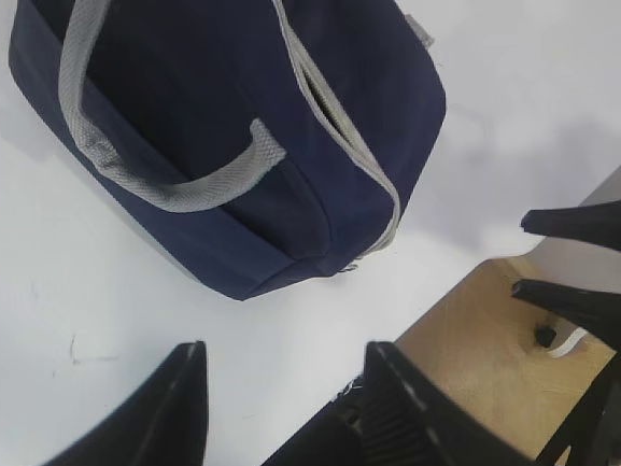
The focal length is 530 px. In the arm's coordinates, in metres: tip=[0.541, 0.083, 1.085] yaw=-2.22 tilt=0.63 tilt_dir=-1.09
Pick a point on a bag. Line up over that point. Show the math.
Bag: at (263, 131)
Where the gripper would land: (161, 355)
Offset right in the image ≈ 0.016 m
Offset up in the image ≈ 0.093 m
Image right, in the arm's axes = (cos(yaw), sin(yaw)) = (cos(-2.22), sin(-2.22)) = (-0.605, -0.797)
Image up, in the arm's axes = (-sin(yaw), cos(yaw)) = (0.797, -0.605)
Move = offset right × image right + offset up × image up = 0.016 × (-0.605, -0.797) + 0.093 × (0.797, -0.605) = (0.064, -0.069) m
New position = tip + move = (0.541, 0.083) + (0.064, -0.069) = (0.605, 0.014) m
Length of the move = √(0.064² + (-0.069)²) = 0.094 m
Lined up already (within 0.02 m)? 0.094 ≥ 0.02, so no
